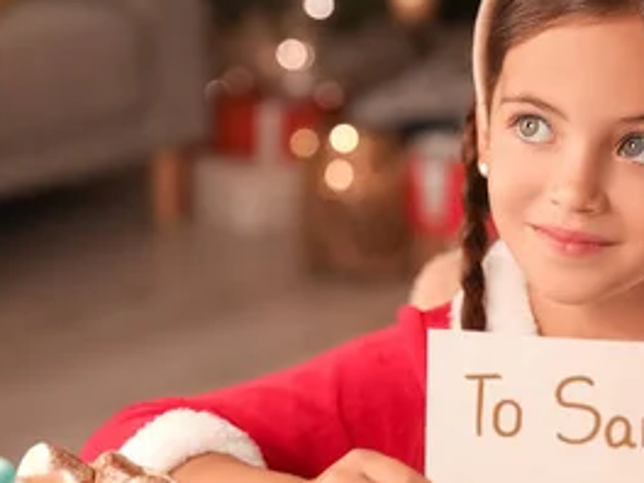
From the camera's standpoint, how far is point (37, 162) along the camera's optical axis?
336cm

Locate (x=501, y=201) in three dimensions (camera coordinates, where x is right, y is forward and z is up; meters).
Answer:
(0.09, 0.97, 0.02)

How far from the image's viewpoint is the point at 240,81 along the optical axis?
3789 millimetres

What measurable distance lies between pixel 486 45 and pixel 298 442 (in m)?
0.26

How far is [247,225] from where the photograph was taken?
3641 millimetres

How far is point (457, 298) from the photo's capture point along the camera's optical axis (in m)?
1.10

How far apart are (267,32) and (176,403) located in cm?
267

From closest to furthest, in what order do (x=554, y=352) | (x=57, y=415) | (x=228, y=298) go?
(x=554, y=352) → (x=57, y=415) → (x=228, y=298)

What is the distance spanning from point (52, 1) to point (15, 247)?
46 centimetres

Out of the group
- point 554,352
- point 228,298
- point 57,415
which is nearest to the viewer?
point 554,352

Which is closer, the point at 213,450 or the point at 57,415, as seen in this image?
the point at 213,450

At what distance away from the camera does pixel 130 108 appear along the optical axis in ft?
11.5

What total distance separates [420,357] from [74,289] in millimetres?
2264

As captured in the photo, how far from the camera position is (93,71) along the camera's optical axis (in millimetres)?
3402

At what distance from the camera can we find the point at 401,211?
130 inches

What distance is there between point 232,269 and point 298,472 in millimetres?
2323

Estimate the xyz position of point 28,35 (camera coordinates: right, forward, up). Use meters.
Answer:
(-0.51, 3.29, 0.36)

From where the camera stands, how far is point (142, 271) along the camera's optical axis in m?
3.38

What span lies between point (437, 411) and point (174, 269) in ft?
8.16

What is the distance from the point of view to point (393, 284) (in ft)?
10.8

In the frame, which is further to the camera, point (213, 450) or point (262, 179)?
point (262, 179)

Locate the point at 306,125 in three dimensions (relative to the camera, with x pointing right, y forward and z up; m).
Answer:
(-0.03, 3.64, 0.22)

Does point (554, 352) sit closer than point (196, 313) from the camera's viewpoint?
Yes
